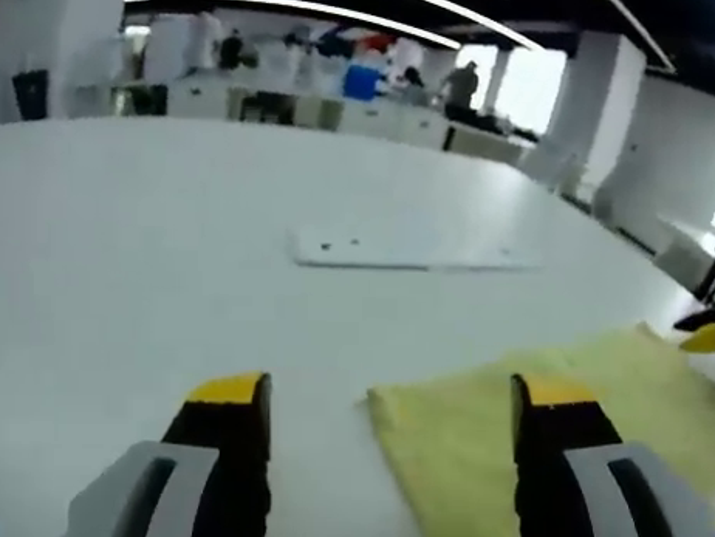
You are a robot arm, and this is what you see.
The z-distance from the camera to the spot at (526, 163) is 229 cm.
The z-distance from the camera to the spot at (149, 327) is 20 cm.
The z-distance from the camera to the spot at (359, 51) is 511 cm.
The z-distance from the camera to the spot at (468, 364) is 23 cm.
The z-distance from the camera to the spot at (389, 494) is 14 cm.
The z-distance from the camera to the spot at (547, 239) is 48 cm.
